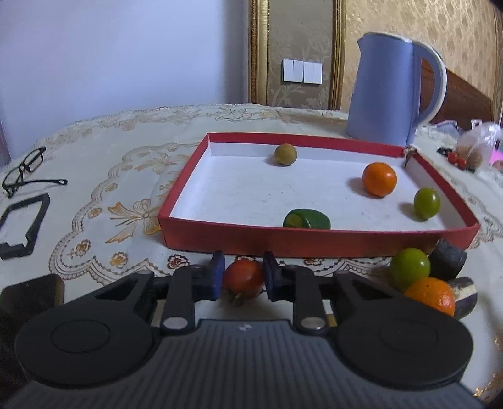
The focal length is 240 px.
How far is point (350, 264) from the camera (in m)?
0.168
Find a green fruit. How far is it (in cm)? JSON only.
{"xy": [426, 203], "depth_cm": 19.9}
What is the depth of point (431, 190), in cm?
20.2
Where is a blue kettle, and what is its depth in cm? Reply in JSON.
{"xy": [388, 91], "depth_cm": 33.5}
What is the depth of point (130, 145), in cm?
37.7
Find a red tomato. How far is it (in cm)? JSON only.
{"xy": [243, 278], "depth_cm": 12.5}
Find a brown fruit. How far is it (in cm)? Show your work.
Position in the image: (285, 154)
Edges: (273, 154), (297, 154)
Apparent size = 297 - 273 = 24 px
Actual size: about 3.0 cm
Distance = focal length * actual size / apparent size = 240 * 3.0 / 24 = 30.0 cm
